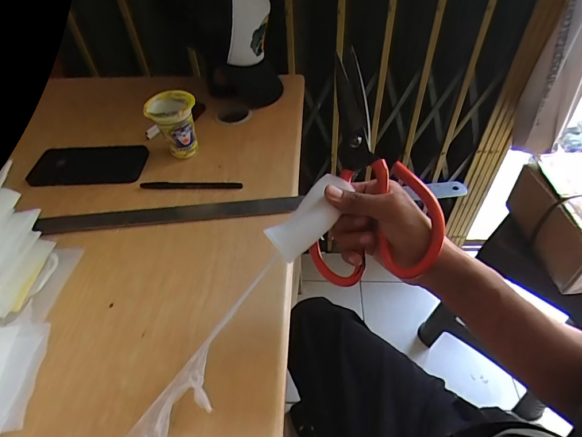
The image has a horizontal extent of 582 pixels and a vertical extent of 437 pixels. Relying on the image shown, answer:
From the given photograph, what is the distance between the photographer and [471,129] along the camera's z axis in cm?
100.9

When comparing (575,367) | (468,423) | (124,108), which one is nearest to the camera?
(575,367)

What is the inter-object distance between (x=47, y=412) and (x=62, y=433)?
27 millimetres

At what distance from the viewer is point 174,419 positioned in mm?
321

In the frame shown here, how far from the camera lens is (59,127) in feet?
2.069

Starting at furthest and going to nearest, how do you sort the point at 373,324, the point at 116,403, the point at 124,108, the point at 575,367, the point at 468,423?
the point at 373,324, the point at 124,108, the point at 468,423, the point at 116,403, the point at 575,367

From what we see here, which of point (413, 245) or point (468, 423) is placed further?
point (468, 423)

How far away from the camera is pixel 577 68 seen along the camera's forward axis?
0.739m

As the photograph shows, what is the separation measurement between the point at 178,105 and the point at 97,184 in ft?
0.550

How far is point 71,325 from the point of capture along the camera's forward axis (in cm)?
39.0

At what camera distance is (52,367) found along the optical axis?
14.28 inches

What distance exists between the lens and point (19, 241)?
39.4 cm

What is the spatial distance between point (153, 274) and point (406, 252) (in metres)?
0.286

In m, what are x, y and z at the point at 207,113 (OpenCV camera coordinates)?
(-0.145, -0.182, 0.643)

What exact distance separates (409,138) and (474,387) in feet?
2.441

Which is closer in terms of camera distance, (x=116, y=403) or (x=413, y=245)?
(x=413, y=245)

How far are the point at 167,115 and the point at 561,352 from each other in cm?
49.8

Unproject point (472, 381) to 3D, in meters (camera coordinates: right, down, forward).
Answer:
(0.524, 0.470, 1.070)

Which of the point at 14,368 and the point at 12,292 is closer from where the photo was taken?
the point at 14,368

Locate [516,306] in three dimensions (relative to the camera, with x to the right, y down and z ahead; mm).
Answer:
(193, 75, 317)

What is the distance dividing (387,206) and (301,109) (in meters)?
0.383

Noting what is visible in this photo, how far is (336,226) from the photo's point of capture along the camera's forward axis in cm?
33.7

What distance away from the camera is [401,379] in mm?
561
